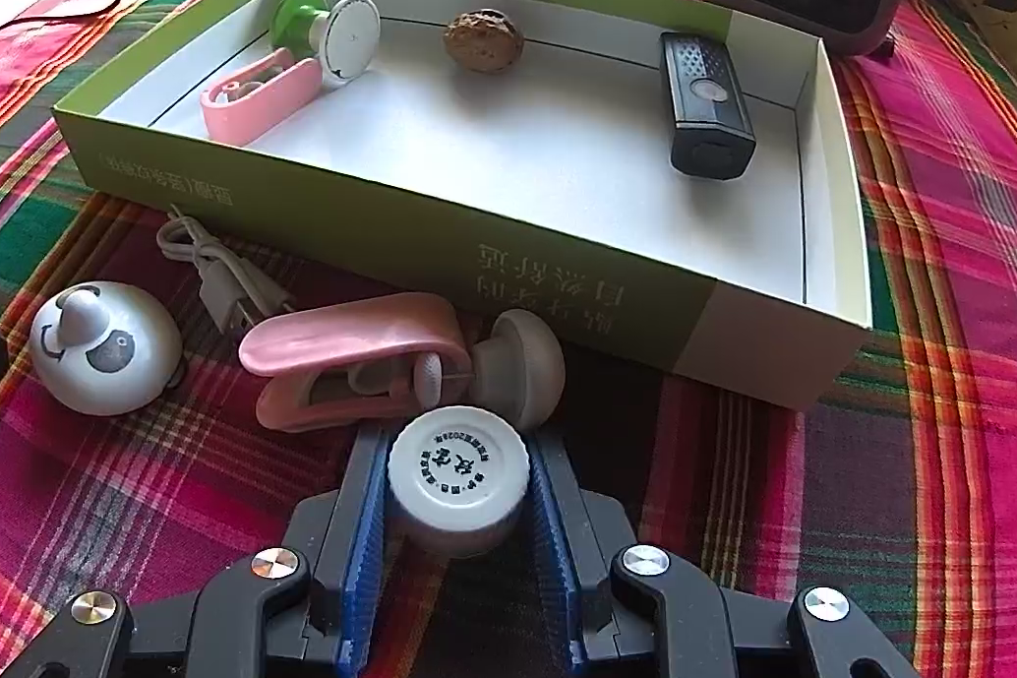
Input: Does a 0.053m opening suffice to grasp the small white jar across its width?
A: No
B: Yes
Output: B
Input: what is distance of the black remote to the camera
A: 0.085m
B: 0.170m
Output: B
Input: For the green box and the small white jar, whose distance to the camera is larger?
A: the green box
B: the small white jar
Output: A
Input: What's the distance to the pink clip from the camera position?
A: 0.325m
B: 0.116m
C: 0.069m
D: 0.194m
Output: D
